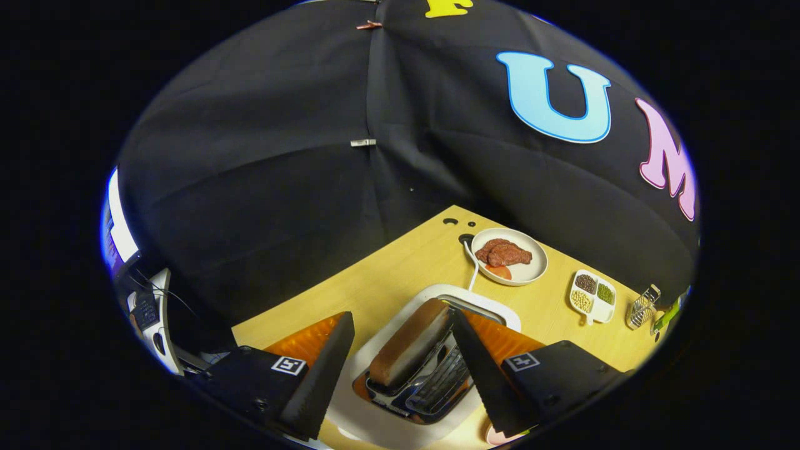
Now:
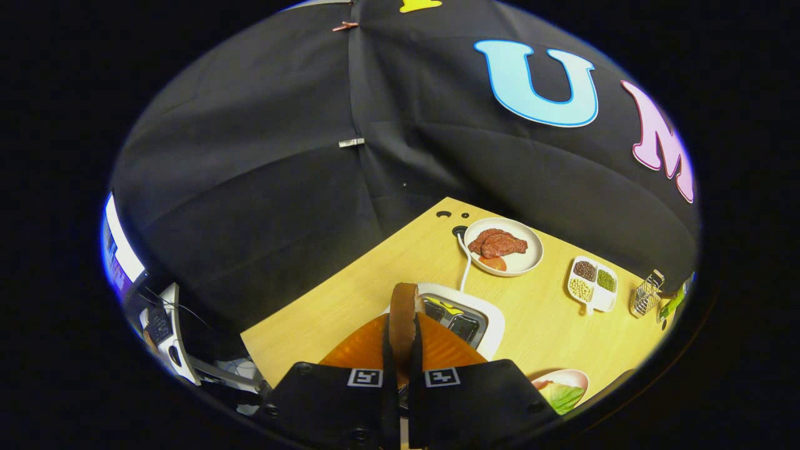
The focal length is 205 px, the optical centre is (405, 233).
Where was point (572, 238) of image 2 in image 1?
[574, 252]
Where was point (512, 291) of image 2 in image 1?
[517, 300]
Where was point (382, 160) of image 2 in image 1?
[391, 163]
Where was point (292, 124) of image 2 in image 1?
[307, 118]
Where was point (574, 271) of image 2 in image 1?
[575, 283]
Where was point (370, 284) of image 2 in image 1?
[374, 285]
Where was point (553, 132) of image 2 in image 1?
[565, 147]
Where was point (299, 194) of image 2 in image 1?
[306, 189]
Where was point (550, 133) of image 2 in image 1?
[561, 147]
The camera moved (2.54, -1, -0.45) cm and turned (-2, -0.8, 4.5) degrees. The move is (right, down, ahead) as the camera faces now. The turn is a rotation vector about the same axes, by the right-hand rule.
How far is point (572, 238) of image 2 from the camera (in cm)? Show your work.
Same point in image 1: (574, 252)
Lens distortion: too large to triangulate
Depth ≈ 48.7 cm
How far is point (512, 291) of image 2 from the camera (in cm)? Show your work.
Same point in image 1: (517, 300)
Lens distortion: too large to triangulate
Depth ≈ 36.7 cm
